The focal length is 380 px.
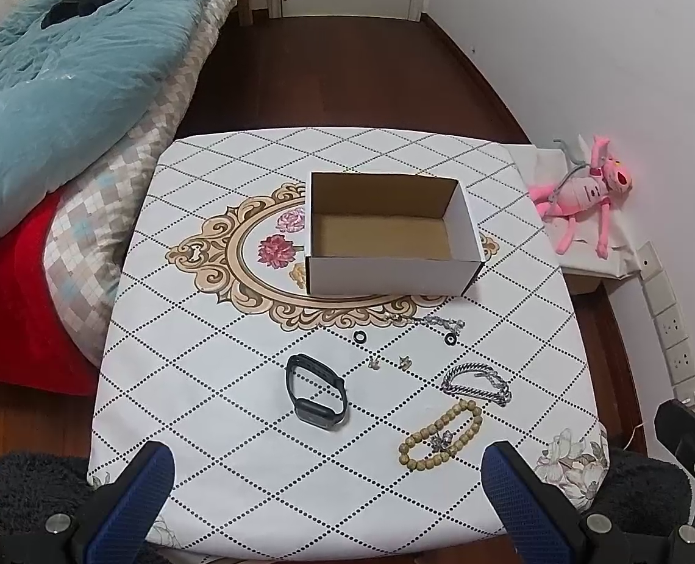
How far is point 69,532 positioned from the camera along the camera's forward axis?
0.165 ft

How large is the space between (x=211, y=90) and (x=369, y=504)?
1.609m

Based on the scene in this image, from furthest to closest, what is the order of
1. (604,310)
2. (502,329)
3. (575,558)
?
(604,310) → (502,329) → (575,558)

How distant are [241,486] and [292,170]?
0.404m

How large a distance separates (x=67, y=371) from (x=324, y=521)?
45.7cm

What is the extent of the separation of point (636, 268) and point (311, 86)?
1.334 m

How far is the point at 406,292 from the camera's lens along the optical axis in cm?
41.2

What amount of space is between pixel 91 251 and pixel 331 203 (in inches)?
12.64

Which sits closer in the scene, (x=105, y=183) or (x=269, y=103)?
(x=105, y=183)

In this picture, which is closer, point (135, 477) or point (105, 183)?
point (135, 477)

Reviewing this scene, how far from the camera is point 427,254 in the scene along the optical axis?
442 millimetres

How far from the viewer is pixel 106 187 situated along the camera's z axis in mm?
453

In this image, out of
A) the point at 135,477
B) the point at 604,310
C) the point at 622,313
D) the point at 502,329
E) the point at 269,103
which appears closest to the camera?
the point at 135,477

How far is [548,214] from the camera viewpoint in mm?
858

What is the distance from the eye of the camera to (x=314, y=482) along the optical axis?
307 millimetres

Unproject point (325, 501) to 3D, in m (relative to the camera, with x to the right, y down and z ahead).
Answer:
(-0.018, 0.199, 0.298)

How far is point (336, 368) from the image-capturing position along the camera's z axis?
1.199 ft

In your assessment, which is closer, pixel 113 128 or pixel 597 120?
pixel 113 128

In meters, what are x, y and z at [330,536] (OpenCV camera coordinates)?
(-0.013, 0.228, 0.280)

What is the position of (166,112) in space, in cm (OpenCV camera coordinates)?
(-33.0, -33.2, 59.4)

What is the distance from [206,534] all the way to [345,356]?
225 millimetres

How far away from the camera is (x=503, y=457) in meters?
0.093

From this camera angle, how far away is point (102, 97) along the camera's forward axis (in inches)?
16.82
